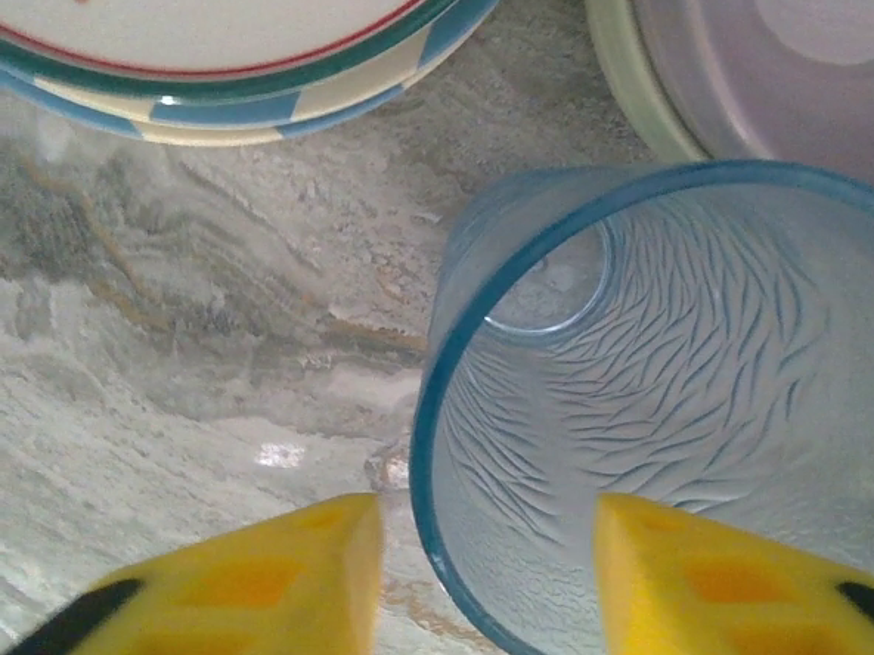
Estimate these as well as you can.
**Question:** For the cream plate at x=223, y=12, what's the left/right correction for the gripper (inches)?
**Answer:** Left: 2.6 in.

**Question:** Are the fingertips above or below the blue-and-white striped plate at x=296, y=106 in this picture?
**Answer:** Below.

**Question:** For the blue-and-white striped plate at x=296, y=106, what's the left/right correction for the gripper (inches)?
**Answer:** Left: 2.0 in.

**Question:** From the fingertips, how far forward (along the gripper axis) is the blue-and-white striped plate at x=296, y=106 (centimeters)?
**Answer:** Around 9.5 cm.

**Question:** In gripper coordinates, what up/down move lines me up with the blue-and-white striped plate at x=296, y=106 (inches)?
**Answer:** Up: 2.1 in.

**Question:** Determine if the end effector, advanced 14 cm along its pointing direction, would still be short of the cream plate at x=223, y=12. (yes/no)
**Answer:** No.

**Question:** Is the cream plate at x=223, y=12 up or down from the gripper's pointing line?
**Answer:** Up.

